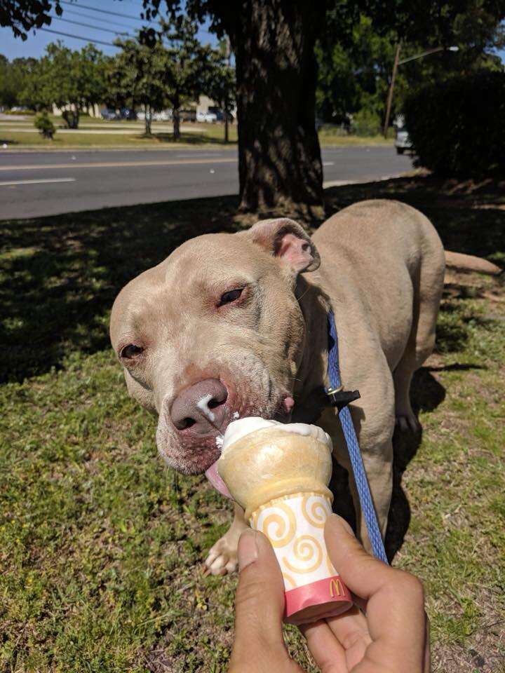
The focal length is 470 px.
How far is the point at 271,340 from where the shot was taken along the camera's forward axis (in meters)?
2.25

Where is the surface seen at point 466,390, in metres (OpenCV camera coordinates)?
(2.08, 0.52, 4.55)

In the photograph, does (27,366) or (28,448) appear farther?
(27,366)

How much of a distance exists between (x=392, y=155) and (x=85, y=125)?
49560 millimetres

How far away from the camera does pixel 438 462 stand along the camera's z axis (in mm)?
3705

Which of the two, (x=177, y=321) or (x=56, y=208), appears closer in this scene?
(x=177, y=321)

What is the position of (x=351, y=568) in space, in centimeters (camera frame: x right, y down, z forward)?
(29, 69, 138)

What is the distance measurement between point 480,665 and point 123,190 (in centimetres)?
1694

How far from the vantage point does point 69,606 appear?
2.69m

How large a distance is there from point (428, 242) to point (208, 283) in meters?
2.53

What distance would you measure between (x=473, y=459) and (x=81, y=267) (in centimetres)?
625

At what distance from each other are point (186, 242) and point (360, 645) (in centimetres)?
208

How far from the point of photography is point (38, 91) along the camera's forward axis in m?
59.4

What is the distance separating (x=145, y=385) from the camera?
8.34 feet

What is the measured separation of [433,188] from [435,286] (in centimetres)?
1132

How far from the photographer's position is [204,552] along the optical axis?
9.93ft

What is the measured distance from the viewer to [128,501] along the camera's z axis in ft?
11.0

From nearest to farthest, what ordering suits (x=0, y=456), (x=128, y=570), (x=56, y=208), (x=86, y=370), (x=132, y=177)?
(x=128, y=570) < (x=0, y=456) < (x=86, y=370) < (x=56, y=208) < (x=132, y=177)

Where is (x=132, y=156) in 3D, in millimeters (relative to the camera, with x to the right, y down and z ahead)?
(-7534, -11334, 29469)

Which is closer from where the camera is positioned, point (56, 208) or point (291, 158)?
point (291, 158)

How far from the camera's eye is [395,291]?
11.1ft

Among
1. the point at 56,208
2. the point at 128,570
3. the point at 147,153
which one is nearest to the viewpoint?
the point at 128,570

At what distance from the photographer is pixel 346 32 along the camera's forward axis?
1334 centimetres
